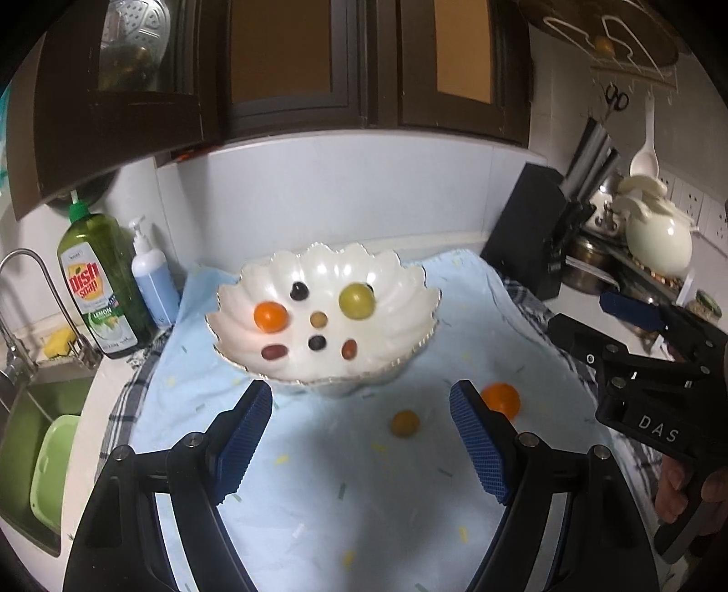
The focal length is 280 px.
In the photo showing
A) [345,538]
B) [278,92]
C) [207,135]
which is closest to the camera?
[345,538]

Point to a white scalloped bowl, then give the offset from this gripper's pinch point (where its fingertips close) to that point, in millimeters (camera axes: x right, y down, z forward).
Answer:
[410, 292], offset (67, -58, 242)

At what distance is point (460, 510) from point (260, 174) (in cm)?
47.1

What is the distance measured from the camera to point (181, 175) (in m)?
0.32

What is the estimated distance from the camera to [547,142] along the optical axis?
1.492 feet

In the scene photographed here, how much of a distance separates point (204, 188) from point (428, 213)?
0.38 meters

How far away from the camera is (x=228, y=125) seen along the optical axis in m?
0.40

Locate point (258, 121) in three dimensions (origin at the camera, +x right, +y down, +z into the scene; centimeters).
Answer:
(-19.3, -35.6, 41.6)

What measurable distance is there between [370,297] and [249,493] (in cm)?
27.3

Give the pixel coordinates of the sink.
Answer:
(32, 424)

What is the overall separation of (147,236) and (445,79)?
609 mm

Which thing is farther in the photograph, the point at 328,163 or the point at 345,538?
the point at 328,163

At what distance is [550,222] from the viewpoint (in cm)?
34.1

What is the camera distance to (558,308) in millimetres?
415

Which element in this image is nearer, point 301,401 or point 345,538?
point 345,538

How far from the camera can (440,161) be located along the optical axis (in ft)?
1.40

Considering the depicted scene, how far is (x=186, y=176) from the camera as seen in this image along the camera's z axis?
1.048 feet

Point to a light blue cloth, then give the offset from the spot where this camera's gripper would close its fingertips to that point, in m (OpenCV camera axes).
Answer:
[319, 501], offset (-0.035, 0.128, 0.065)

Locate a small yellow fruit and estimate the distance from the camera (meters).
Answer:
(405, 424), 0.242 meters

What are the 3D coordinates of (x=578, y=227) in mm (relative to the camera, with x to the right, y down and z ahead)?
(350, -132, 333)

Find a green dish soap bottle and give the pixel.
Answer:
[98,292]

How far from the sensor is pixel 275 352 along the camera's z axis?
1.047 feet

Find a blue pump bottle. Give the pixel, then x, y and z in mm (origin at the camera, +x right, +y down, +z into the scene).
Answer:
(153, 283), at (-300, -39, 323)
